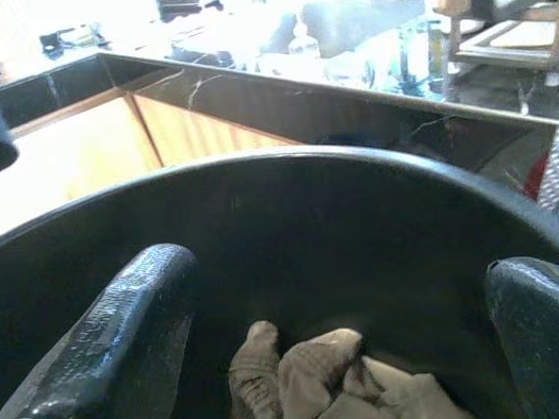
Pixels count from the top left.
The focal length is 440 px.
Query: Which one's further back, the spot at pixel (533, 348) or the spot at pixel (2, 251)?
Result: Looks like the spot at pixel (2, 251).
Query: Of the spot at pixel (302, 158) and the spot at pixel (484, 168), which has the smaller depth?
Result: Closer: the spot at pixel (302, 158)
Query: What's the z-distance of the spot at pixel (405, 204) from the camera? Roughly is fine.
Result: Around 8 inches.
